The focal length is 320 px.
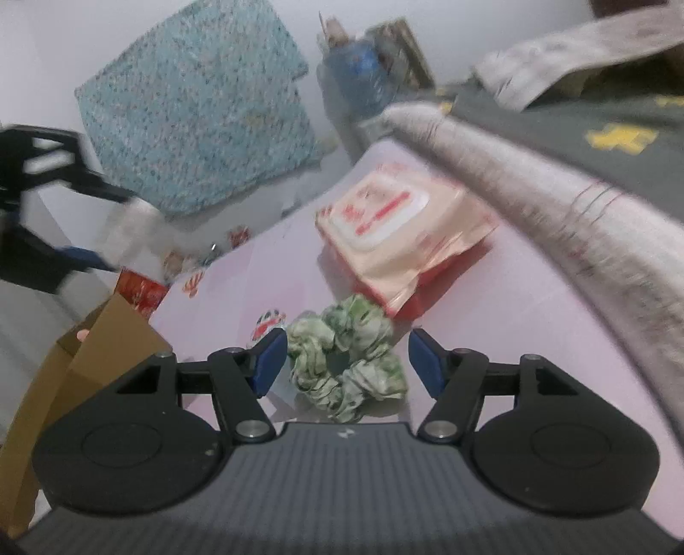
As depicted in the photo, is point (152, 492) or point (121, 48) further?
point (121, 48)

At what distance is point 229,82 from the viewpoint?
1.344 m

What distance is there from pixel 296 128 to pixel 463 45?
1.108 m

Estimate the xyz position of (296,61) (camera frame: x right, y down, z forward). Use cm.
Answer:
(-26.0, -105.4, 137.0)

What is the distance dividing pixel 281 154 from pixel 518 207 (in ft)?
4.927

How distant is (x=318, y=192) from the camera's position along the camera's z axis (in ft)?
5.677

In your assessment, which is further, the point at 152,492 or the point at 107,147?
the point at 107,147

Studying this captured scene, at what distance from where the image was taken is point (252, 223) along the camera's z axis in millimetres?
1725

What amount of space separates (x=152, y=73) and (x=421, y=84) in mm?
1437

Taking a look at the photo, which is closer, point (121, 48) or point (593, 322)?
point (593, 322)

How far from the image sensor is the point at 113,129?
127.0 centimetres

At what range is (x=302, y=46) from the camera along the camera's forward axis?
1.337m

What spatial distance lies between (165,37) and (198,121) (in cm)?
56.3

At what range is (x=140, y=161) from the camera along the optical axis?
1390mm

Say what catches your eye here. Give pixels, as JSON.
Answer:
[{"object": "green scrunchie", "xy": [346, 363]}]

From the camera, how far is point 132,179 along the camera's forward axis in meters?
1.416

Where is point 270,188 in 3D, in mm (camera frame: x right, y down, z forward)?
(-415, -429, 1659)

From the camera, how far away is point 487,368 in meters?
0.082
